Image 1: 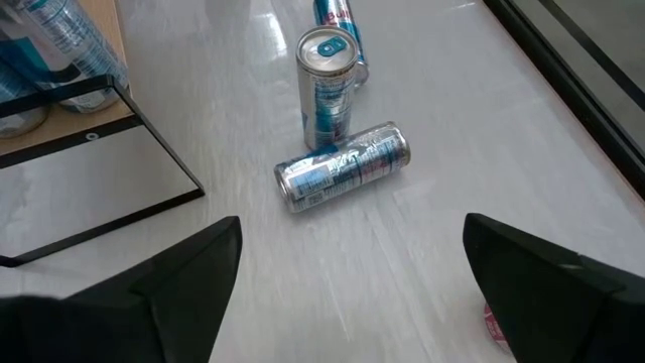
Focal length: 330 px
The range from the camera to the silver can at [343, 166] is 317 millimeters.
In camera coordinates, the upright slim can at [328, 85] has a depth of 274 millimeters.
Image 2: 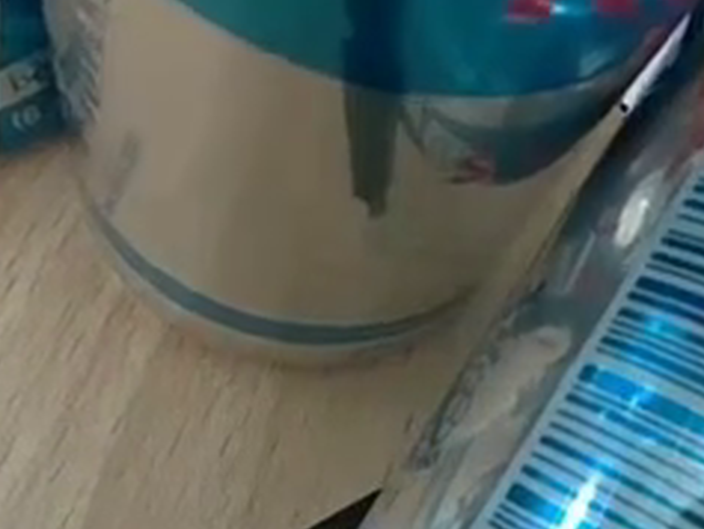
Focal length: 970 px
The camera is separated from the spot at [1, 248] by 147 millimeters.
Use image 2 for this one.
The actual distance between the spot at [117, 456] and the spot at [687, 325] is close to 89 millimeters.
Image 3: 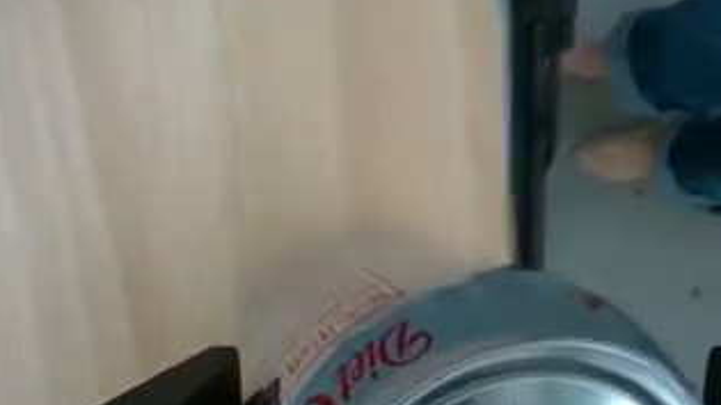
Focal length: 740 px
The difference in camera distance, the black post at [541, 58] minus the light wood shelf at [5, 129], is 171 millimeters.
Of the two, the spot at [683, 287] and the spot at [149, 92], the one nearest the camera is the spot at [149, 92].
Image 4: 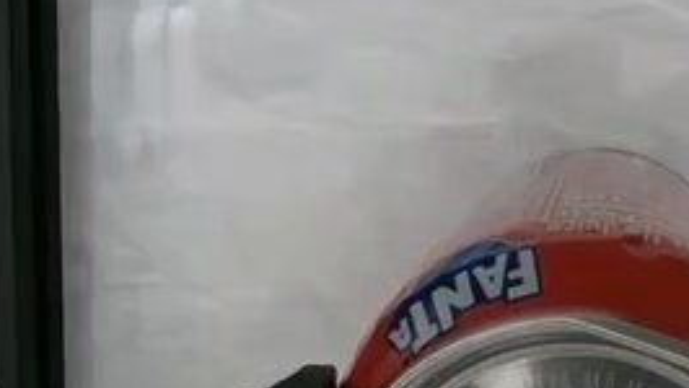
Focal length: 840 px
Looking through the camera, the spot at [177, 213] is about 225 millimeters away.
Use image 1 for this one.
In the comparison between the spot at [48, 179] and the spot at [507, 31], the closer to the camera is the spot at [48, 179].
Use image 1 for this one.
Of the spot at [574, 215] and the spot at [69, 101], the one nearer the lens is the spot at [69, 101].
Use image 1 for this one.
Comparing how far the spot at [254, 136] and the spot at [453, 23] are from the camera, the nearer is the spot at [254, 136].
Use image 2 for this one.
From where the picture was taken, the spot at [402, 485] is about 84 millimeters away.
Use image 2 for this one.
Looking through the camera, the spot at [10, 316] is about 144 millimeters away.
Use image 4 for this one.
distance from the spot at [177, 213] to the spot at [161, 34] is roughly 44 millimeters
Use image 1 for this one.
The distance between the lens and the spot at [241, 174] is 368 millimeters.
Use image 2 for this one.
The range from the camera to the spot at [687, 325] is 74 millimeters.
